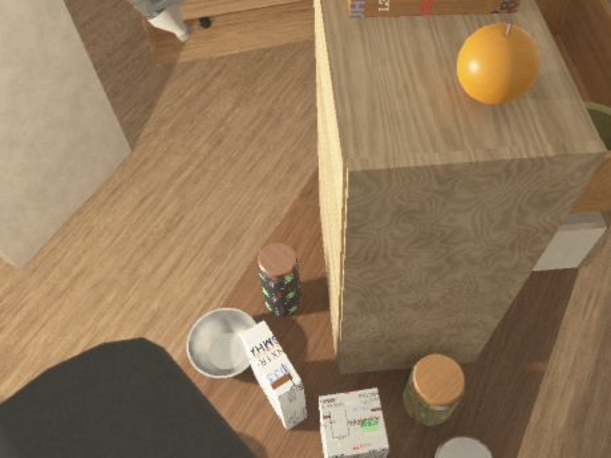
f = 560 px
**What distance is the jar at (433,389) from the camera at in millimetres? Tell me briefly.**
Around 745 mm.

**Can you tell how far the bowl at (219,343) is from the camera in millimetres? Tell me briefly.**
905 mm.

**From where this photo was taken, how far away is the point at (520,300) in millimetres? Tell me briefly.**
Close to 928 mm.

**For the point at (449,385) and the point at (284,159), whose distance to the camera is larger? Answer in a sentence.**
That would be the point at (284,159).

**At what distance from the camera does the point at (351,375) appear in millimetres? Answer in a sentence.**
I'd estimate 872 mm.

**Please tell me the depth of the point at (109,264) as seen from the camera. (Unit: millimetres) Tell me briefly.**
Estimated at 1895 mm.

